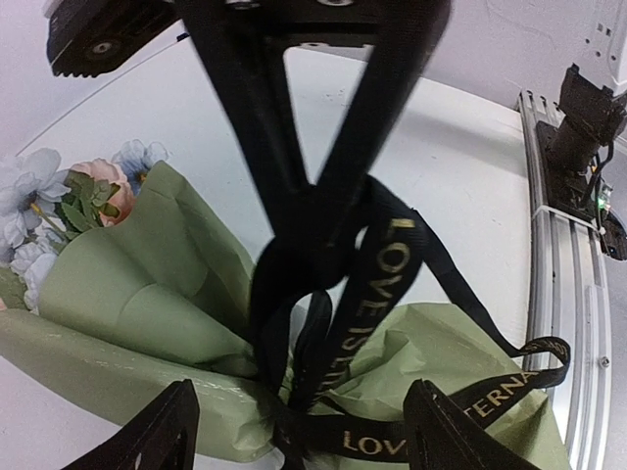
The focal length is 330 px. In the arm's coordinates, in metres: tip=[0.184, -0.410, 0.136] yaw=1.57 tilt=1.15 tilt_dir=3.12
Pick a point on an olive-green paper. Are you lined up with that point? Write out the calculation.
Olive-green paper: pixel (144, 298)
Going straight down, the gripper lands at: (301, 422)
Gap right in the image: about -0.088 m
Gap up in the image: about 0.059 m
Image right, in the arm's axes = (cos(yaw), sin(yaw)) = (cos(1.57), sin(1.57)) = (0.001, 1.000)
Image up, in the arm's axes = (-sin(yaw), cos(yaw)) = (-1.000, 0.001)
Move = gap right * image right + gap up * image up = -0.088 * (0.001, 1.000) + 0.059 * (-1.000, 0.001) = (-0.059, -0.088) m
New position = tip + move = (0.184, -0.410) + (-0.059, -0.088) = (0.125, -0.498) m
Distance to move = sqrt((-0.059)^2 + (-0.088)^2) = 0.106 m
Lined up (within 0.02 m)? 0.106 >= 0.02, so no
